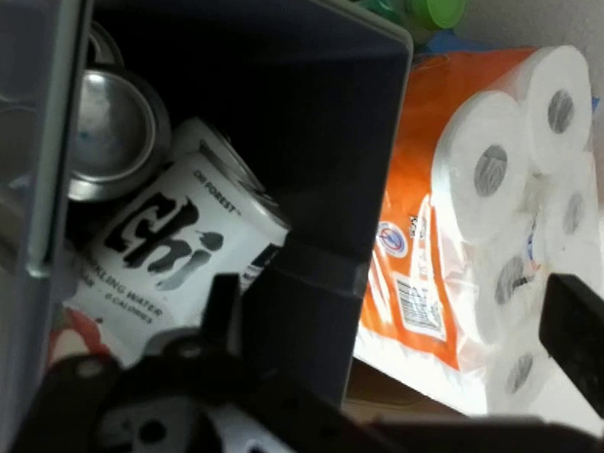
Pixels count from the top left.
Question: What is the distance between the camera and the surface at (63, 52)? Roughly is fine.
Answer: 15 centimetres.

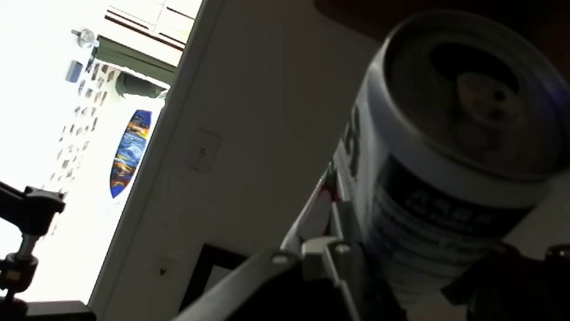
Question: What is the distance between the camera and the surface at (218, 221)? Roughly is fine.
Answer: 130 centimetres.

